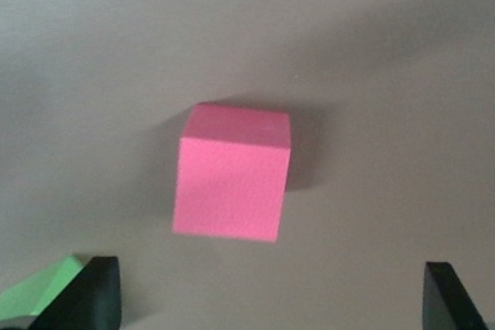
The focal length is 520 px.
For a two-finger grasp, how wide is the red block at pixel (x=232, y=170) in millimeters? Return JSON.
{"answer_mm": 60}
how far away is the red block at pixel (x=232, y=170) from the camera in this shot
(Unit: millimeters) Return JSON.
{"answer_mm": 288}
